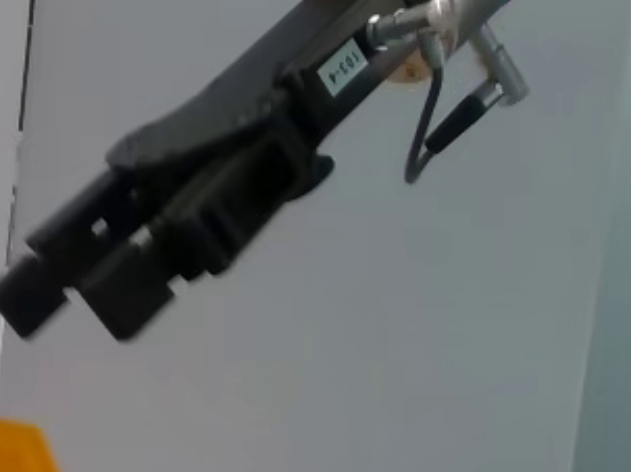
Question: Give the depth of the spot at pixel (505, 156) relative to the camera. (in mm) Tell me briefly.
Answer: Somewhere near 843 mm.

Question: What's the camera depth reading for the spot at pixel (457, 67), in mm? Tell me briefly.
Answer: The camera is 852 mm from the spot at pixel (457, 67).

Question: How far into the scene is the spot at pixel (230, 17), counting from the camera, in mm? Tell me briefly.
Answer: Somewhere near 874 mm.

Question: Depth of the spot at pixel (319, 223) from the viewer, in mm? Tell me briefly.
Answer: 864 mm or so.

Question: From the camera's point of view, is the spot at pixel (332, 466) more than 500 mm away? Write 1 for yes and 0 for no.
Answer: 1

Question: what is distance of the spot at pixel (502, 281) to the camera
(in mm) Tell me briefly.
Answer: It's roughly 843 mm from the lens.

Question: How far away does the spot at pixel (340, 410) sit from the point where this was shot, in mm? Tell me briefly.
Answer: I'd estimate 861 mm.

